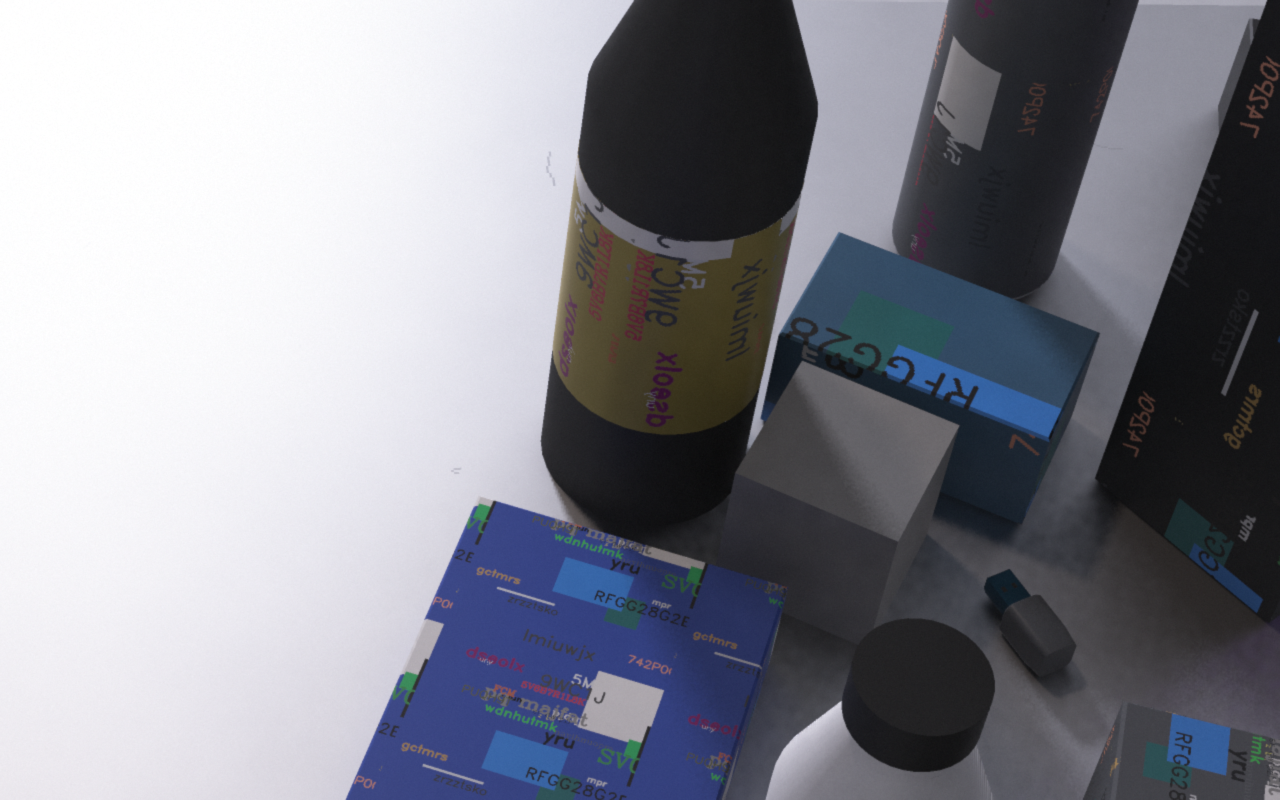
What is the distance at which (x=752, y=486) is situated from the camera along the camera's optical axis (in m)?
0.75

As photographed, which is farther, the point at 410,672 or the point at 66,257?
the point at 66,257

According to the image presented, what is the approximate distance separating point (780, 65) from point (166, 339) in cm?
23.0

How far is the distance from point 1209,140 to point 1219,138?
0.22 meters

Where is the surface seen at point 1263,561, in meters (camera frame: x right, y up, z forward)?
(0.176, -0.046, 0.785)

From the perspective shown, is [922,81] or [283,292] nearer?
[283,292]

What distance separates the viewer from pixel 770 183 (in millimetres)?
703

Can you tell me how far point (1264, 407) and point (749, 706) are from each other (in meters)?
0.17

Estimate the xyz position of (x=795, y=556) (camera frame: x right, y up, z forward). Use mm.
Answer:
(43, -43, 761)

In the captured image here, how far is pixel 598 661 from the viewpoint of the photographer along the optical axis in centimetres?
71.8

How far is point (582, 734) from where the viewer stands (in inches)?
27.64

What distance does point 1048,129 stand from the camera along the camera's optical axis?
811 mm

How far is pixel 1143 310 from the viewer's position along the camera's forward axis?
876 mm

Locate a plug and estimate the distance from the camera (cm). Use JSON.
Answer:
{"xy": [1030, 624], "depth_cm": 77.0}

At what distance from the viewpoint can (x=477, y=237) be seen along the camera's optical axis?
86.5cm

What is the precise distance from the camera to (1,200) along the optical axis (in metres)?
0.85

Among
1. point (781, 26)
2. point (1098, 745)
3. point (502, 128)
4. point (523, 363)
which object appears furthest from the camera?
point (502, 128)

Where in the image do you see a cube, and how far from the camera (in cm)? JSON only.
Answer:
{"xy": [836, 499], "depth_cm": 74.6}

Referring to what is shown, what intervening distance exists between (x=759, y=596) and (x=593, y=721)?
0.06 meters
